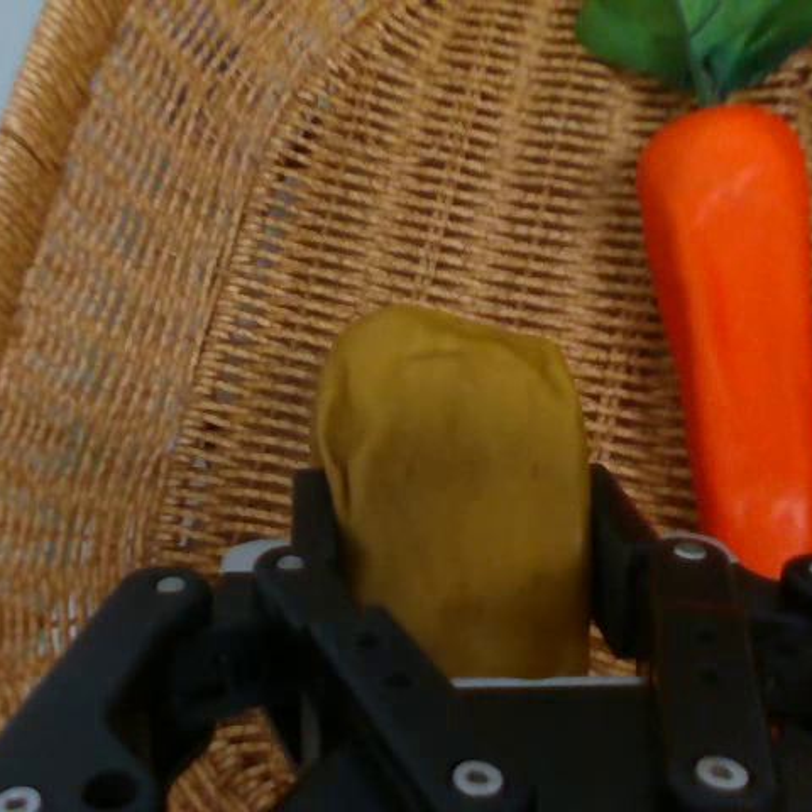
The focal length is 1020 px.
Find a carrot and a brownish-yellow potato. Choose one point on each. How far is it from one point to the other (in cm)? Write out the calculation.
Carrot: pixel (733, 339), depth: about 23.6 cm
Brownish-yellow potato: pixel (454, 491), depth: about 17.1 cm
Offset in the image plane: about 8.0 cm
Depth offset = 23.6 - 17.1 = 6.5 cm
Distance = sqrt(offset in the image plane^2 + depth offset^2) = sqrt(8.0^2 + 6.5^2) = 10.3 cm
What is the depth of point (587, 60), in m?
0.306
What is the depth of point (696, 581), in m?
0.135
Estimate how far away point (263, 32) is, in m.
0.322
